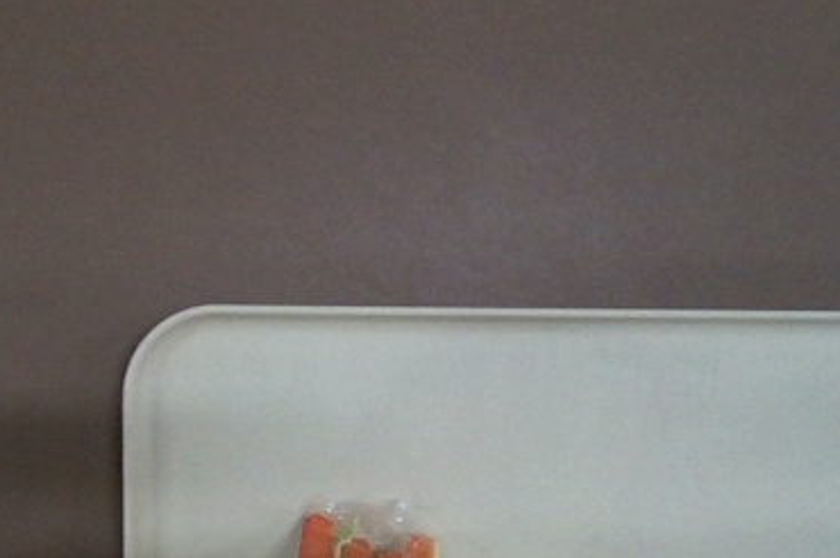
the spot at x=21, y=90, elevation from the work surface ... 0.000 m.
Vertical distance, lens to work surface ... 0.338 m.
